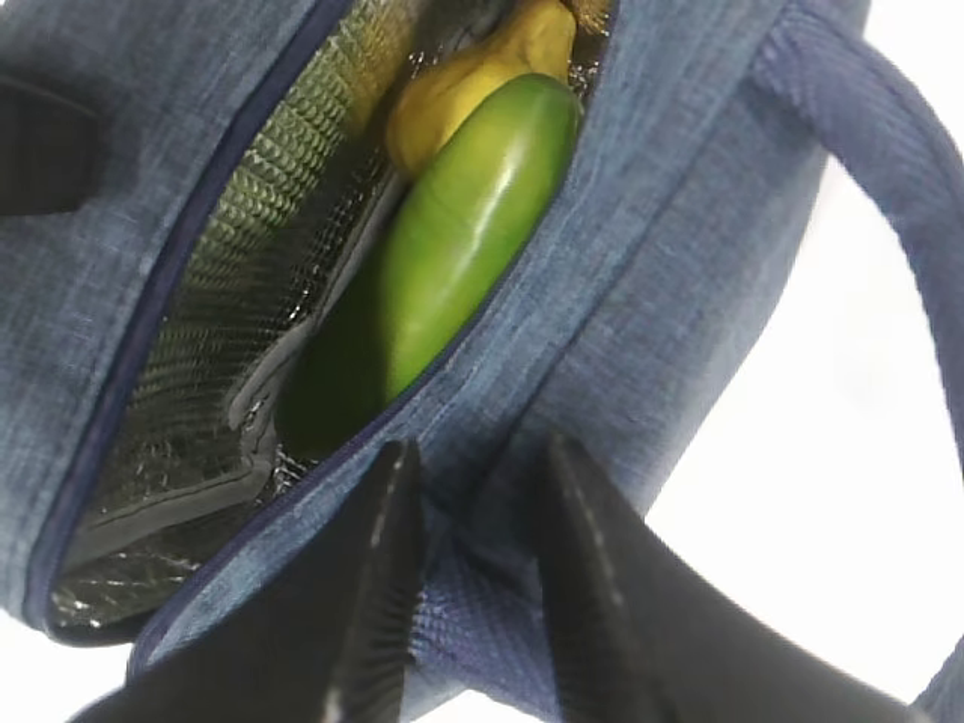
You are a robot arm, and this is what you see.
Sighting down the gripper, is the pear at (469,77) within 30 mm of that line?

no

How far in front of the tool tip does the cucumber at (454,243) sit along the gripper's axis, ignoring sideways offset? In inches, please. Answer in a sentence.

The approach-axis offset between the TCP and the cucumber at (454,243) is 4.7 in.

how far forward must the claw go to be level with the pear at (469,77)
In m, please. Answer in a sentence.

Along where the gripper points, the separation between its tips and the pear at (469,77) is 0.152 m.

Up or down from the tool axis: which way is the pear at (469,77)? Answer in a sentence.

For pointing at the pear at (469,77), the required vertical shift in gripper coordinates is up.

